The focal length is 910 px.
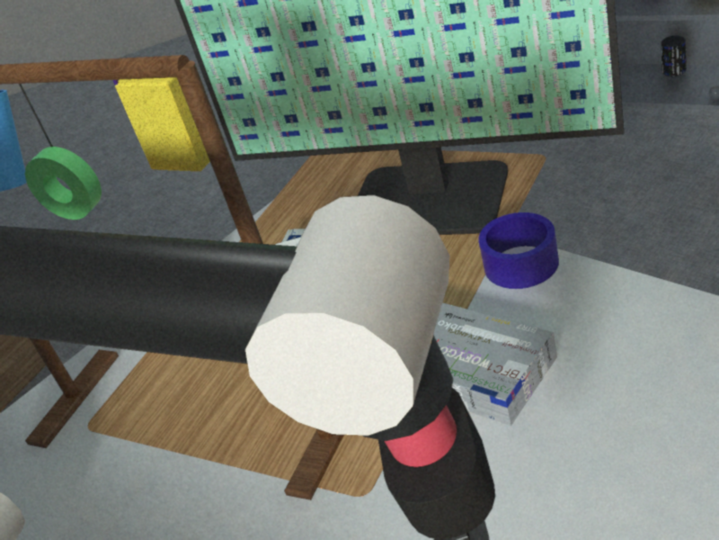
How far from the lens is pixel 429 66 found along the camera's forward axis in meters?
1.180

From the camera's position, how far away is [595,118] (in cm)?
116.6

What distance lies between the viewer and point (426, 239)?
488 millimetres

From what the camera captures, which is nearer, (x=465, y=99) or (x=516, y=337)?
(x=516, y=337)

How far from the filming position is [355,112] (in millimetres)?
1255

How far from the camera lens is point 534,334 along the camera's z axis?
1.001 metres

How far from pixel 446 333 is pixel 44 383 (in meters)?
0.549

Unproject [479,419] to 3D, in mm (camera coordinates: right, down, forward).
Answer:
(128, 160, 977)

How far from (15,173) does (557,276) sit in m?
0.636

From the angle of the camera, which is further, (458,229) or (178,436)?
(458,229)

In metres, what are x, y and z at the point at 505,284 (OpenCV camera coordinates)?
(0.181, 0.018, 1.130)

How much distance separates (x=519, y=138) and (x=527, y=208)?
139.4 cm

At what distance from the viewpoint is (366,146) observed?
1.287 m

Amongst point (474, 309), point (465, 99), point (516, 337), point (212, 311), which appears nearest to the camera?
point (212, 311)

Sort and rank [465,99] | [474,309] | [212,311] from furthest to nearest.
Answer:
[465,99]
[474,309]
[212,311]

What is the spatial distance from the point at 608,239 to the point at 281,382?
2047 millimetres

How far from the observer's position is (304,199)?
4.631 feet

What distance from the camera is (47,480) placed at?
3.490ft

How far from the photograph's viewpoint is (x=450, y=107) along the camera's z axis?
121.1 centimetres

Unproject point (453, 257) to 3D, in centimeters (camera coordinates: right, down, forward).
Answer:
(12.4, -1.6, 120.7)

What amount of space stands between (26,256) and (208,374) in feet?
2.065

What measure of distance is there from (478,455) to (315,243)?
0.172 meters

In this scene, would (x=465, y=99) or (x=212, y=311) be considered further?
(x=465, y=99)
